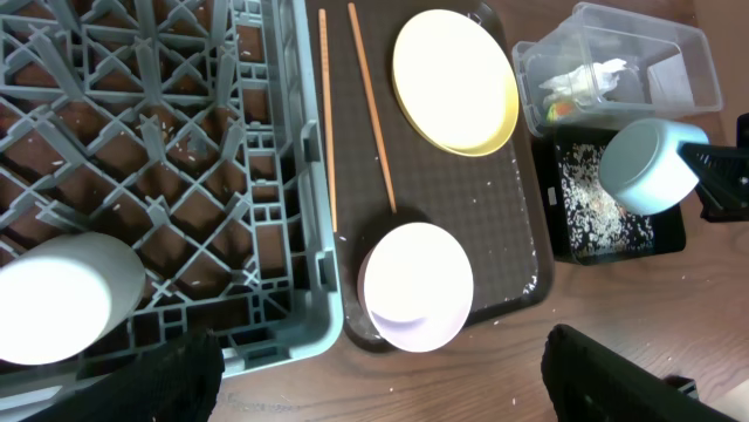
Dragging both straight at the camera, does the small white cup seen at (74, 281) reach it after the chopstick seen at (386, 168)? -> No.
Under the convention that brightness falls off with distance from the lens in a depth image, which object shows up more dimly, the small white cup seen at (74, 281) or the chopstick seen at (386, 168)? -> The chopstick.
